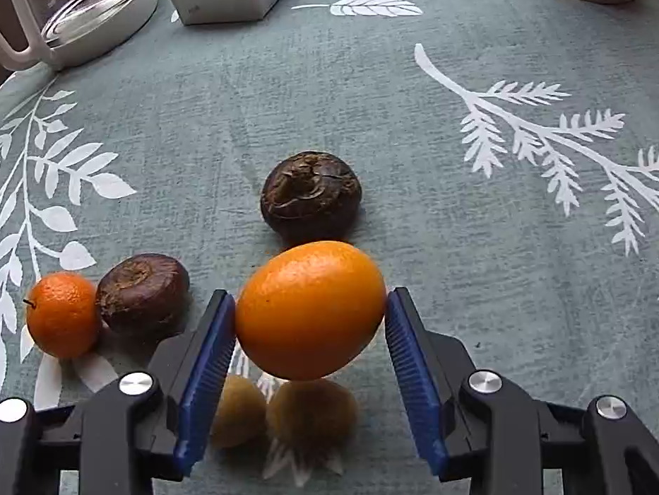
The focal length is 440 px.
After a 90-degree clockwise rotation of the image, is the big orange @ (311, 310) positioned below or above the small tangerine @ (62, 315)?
Below.
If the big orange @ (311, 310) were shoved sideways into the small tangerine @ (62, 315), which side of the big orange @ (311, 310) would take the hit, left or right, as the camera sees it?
Left.
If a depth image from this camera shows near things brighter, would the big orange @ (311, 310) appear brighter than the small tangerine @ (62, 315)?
Yes.
